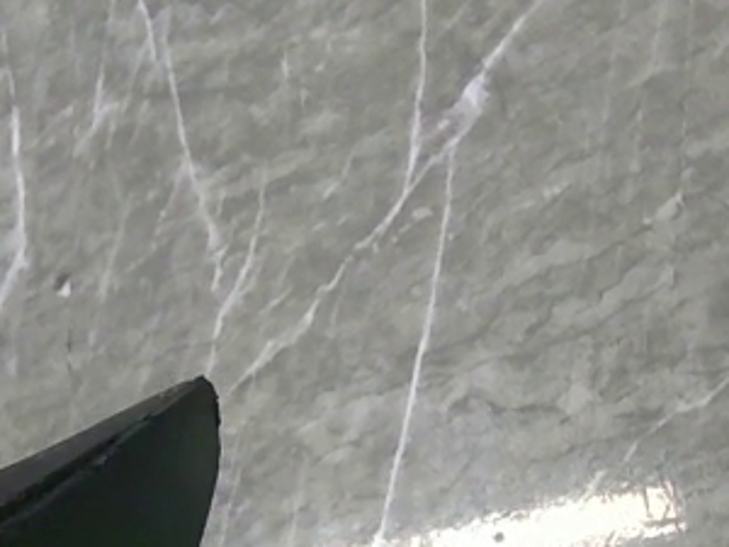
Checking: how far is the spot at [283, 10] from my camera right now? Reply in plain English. About 48.1 centimeters from the camera.
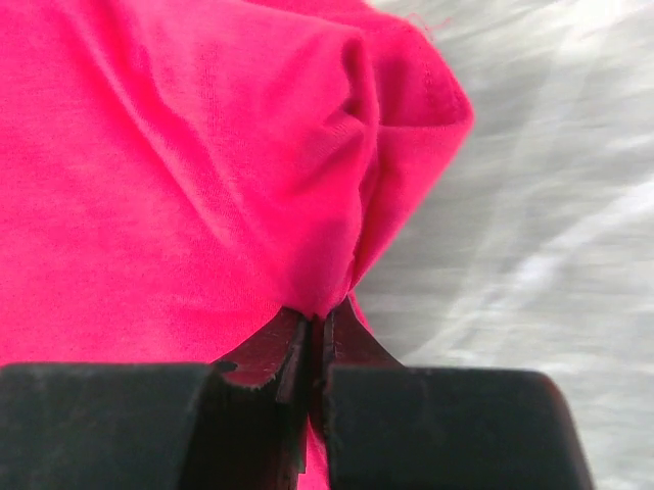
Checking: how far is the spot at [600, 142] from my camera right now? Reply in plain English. About 17.5 centimeters from the camera.
